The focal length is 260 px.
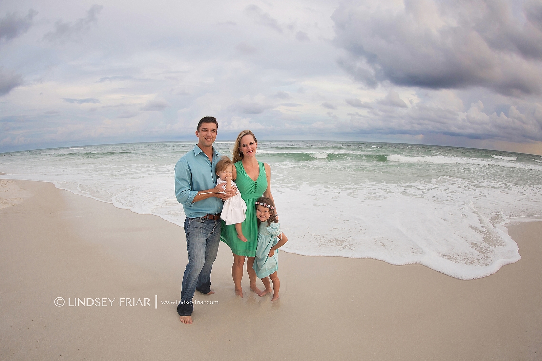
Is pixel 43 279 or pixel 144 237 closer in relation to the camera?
pixel 43 279

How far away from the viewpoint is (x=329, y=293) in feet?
11.1

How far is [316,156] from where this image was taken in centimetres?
2486

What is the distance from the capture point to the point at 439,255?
175 inches

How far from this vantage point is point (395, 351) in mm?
2516

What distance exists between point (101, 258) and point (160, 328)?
6.84 feet

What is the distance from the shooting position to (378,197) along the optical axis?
27.9 feet

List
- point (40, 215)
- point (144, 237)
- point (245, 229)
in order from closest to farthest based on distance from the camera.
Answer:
point (245, 229)
point (144, 237)
point (40, 215)

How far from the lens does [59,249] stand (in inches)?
170

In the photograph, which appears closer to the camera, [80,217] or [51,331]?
[51,331]

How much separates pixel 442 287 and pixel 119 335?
3971 mm

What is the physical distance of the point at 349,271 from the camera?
12.9 ft

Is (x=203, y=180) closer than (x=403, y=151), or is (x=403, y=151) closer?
(x=203, y=180)

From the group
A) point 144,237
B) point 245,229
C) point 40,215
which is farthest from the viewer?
point 40,215

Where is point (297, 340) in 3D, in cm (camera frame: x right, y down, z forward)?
(27, 161, 261)

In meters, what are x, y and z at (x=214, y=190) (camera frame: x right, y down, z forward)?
(-0.58, 0.11, 2.70)

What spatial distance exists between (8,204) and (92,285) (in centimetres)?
540

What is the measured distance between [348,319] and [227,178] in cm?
206

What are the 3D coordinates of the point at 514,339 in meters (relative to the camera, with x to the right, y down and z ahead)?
(2.51, 1.64, 2.69)

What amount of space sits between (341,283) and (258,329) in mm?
1394

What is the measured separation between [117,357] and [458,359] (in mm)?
3157

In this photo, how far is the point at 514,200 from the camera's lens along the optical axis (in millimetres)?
8570

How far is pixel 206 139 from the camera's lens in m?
2.79
